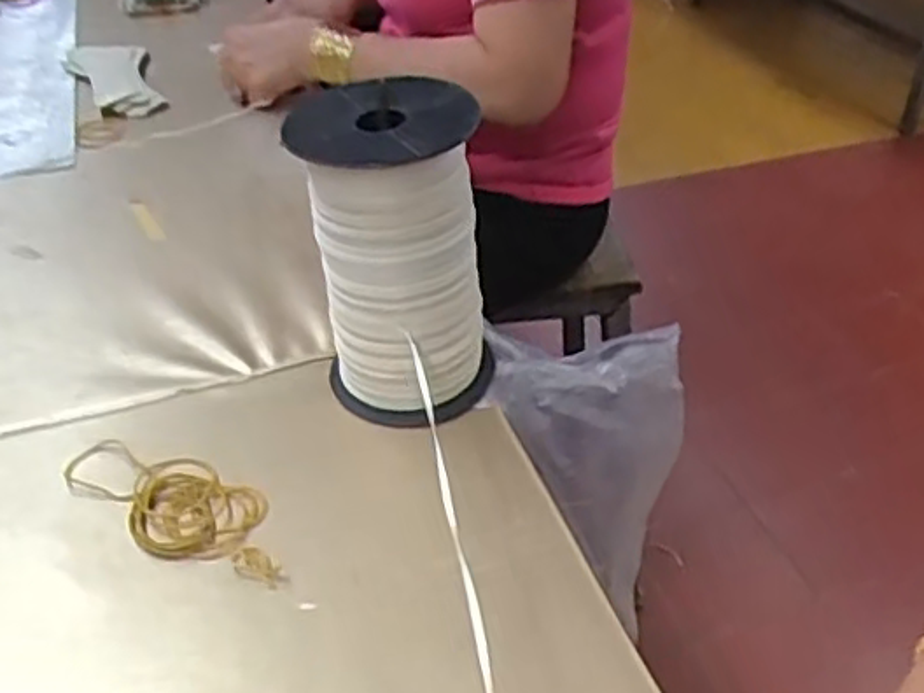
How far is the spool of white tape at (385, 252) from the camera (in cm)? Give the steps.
Endpoints: (376, 79), (398, 427)
Real size ≈ 19.1 cm
Size in the image = sqrt((398 - 376)^2 + (427 - 79)^2) = 349 px
Focal length ≈ 980 px
Depth = focal length * real size / size in the image = 980 * 19.1 / 349 = 53.6 cm
